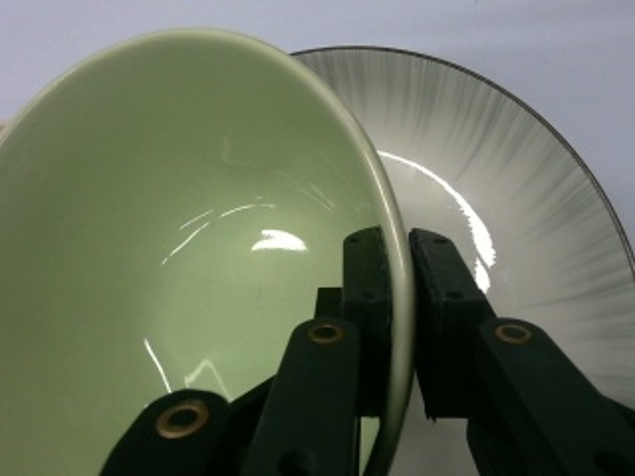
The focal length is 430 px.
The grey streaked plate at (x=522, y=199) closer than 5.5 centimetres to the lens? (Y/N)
N.
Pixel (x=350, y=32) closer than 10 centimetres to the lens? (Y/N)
N.
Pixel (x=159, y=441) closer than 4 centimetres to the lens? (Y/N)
N.
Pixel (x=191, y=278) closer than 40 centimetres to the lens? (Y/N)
Y.
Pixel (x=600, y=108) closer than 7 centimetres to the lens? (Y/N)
N.
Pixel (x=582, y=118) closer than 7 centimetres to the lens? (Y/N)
N.
